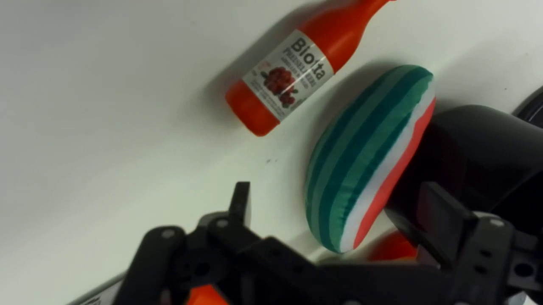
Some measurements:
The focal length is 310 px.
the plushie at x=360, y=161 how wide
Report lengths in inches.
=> I'd estimate 2.0 inches.
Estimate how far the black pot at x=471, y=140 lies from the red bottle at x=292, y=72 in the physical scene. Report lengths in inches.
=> Approximately 4.5 inches.
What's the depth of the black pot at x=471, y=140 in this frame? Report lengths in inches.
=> It's roughly 7.2 inches from the lens.
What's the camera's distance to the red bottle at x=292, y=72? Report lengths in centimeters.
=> Close to 15.2 centimeters.
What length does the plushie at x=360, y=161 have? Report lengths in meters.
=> It's about 0.124 meters long.
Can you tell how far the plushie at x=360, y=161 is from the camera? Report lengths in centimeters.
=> 17.2 centimeters, roughly.
